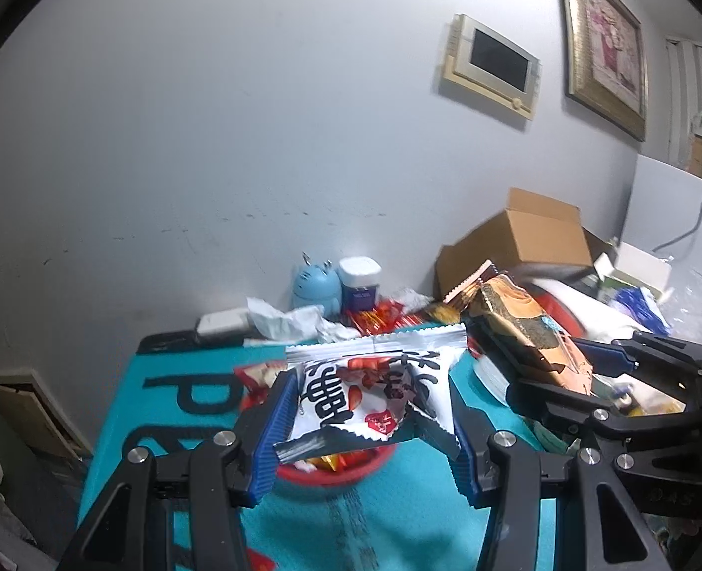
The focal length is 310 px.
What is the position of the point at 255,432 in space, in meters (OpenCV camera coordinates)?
(-0.028, 0.042, 0.079)

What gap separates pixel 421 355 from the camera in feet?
0.36

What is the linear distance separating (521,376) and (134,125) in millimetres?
576

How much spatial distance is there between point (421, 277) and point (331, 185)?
0.28 m

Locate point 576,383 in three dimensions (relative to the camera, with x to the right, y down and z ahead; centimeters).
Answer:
(10.9, 4.6, 11.3)

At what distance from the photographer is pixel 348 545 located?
21.6 cm

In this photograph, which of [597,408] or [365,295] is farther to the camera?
[365,295]

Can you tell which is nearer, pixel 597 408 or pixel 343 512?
pixel 597 408

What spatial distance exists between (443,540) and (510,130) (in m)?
0.71

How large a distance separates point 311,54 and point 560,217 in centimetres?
51.5

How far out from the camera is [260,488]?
65mm

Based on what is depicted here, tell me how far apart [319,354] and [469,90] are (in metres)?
0.58

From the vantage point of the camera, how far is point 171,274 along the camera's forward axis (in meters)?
0.49

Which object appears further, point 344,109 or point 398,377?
point 344,109

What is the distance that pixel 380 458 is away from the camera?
258 mm

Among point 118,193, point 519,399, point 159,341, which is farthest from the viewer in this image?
point 159,341

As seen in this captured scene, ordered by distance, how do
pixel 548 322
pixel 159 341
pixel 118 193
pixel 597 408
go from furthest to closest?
pixel 159 341 → pixel 118 193 → pixel 548 322 → pixel 597 408

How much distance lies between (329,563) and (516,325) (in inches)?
10.73

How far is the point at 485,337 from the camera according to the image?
12.7 cm

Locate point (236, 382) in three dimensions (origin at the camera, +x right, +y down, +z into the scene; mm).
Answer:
(-168, 140, 409)

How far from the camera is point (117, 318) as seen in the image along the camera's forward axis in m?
0.48

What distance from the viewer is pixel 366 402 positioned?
10.0 centimetres

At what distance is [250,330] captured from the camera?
1.654 ft
